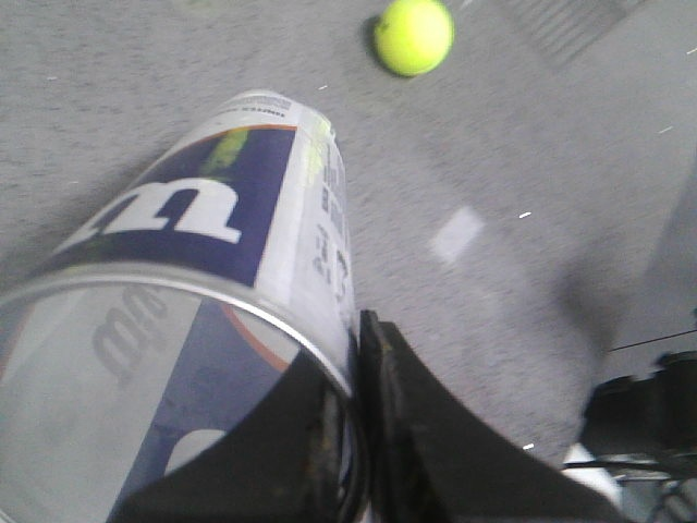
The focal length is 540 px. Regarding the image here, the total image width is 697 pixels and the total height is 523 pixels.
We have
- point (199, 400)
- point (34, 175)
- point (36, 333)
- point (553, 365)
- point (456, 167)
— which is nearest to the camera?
point (36, 333)

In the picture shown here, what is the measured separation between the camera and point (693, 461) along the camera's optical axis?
0.33 meters

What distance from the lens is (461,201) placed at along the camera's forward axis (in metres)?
0.45

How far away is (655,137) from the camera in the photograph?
2.079ft

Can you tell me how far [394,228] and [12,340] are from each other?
1.026 ft

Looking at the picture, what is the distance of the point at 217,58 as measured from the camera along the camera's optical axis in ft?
1.25

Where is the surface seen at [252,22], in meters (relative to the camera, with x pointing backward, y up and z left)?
(-0.408, 0.164, 0.073)

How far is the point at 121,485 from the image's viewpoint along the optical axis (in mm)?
130

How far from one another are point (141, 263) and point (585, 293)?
1.514ft

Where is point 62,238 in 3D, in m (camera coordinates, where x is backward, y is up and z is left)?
(-0.293, 0.001, 0.155)

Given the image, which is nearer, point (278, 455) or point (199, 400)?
point (278, 455)

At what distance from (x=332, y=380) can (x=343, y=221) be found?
0.207 ft

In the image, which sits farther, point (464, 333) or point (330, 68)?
point (330, 68)

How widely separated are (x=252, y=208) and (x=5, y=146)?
254mm

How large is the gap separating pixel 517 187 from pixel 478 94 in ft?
0.32

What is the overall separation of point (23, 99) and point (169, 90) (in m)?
0.08

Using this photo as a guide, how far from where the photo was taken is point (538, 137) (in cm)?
53.1

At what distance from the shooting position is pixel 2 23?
31.8 centimetres

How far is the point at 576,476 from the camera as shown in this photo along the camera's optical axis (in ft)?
1.22

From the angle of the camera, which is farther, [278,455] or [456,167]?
[456,167]

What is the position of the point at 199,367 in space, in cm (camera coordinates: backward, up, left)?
(-15.6, -3.7, 4.3)

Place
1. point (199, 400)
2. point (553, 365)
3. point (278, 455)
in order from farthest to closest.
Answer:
point (553, 365) > point (199, 400) > point (278, 455)

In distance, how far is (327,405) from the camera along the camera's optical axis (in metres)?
0.08
